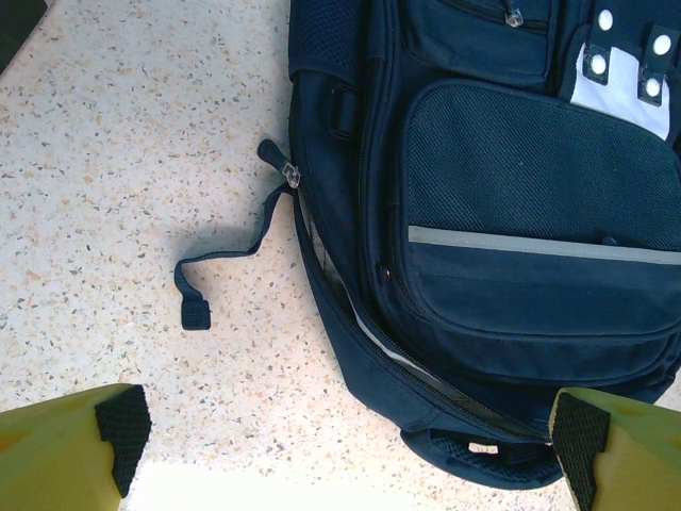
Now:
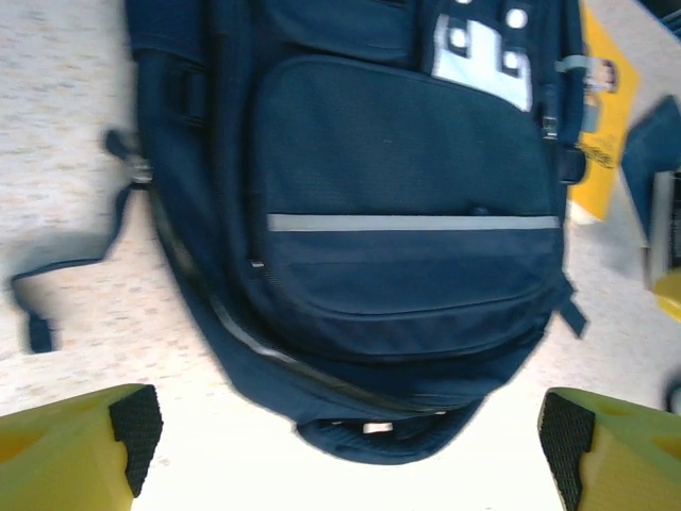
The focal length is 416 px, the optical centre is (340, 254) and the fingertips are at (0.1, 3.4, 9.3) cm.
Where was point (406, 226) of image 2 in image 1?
[533, 249]
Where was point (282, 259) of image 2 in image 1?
[413, 268]
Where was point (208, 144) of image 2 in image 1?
[353, 157]
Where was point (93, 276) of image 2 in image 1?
[239, 267]
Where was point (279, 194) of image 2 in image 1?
[415, 207]
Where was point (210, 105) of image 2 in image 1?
[358, 122]
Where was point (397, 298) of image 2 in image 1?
[519, 319]
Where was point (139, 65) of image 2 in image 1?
[296, 84]
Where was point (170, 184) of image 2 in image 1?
[317, 191]
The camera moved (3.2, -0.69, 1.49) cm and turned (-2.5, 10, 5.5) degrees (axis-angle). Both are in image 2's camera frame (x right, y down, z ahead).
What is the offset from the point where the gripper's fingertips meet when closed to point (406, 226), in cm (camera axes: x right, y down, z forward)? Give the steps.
Same point in image 1: (533, 249)
Lens distortion: small
With the camera's turn undone = (533, 249) rotated by (2.5, -10, -5.5) degrees = (449, 218)
Parallax in x = 449 - 406 = 43 px
Pixels from centre = 449 - 340 = 109 px
Depth = (focal length * move right - pixels from centre * move ahead) / parallax = (416 * 3.2 - 109 * 1.49) / 43 = (1331.2 - 162.41) / 43 = 1168.79 / 43 = 27.2 cm
Right of the camera = (x - centre x) * depth / focal length = (406 - 340) * 27.2 / 416 = 4.3 cm
Down from the camera = (y - centre y) * depth / focal length = (226 - 254) * 27.2 / 416 = -1.8 cm
From the fingertips = (right, down, depth) - fingertips = (4.3, -1.8, 27.2) - (0.1, 3.4, 9.3) = (4.2, -5.2, 17.9) cm
If I closed now, would that point be between the fingertips? no
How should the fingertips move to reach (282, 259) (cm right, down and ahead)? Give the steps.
Same point in image 1: (413, 268)
Lens distortion: small
With the camera's turn undone = (413, 268) rotated by (2.5, -10, -5.5) degrees = (340, 246)
Parallax in x = 340 - 282 = 58 px
Pixels from centre = 340 - 340 = 0 px
Depth = (focal length * move right - pixels from centre * move ahead) / parallax = (416 * 3.2 - 0 * 1.49) / 58 = (1331.2 - 0) / 58 = 1331.2 / 58 = 23.0 cm
Right of the camera = (x - centre x) * depth / focal length = (282 - 340) * 23.0 / 416 = -3.2 cm
Down from the camera = (y - centre y) * depth / focal length = (259 - 254) * 23.0 / 416 = 0.3 cm
From the fingertips = (right, down, depth) - fingertips = (-3.2, 0.3, 23.0) - (0.1, 3.4, 9.3) = (-3.3, -3.1, 13.7) cm
If I closed now, would that point be between the fingertips? no
